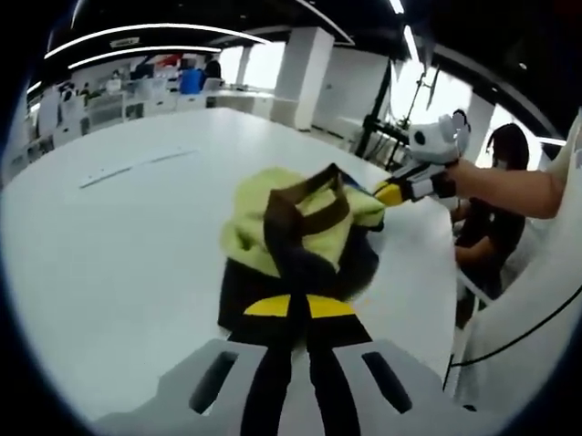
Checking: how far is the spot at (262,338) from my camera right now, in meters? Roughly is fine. approximately 0.07 meters
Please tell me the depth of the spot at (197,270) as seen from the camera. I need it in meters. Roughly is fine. approximately 0.16 meters
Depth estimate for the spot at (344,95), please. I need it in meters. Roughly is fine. approximately 3.89 meters
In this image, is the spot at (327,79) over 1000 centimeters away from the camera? nope
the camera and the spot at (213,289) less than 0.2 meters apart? yep
